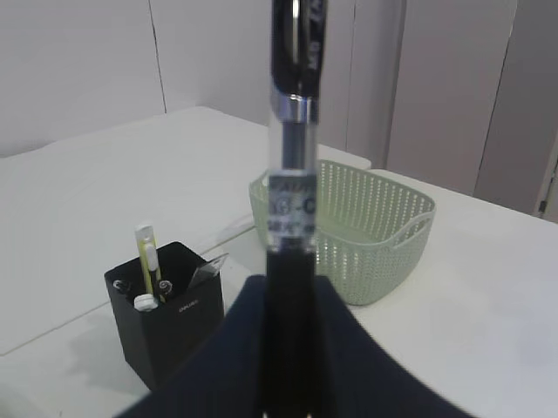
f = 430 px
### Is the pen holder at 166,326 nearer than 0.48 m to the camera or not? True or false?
True

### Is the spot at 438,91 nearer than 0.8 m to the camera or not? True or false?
False

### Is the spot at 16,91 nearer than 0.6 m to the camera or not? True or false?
False

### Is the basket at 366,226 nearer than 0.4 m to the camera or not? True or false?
False

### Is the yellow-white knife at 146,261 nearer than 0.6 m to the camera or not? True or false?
True

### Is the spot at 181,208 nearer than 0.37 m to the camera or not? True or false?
False

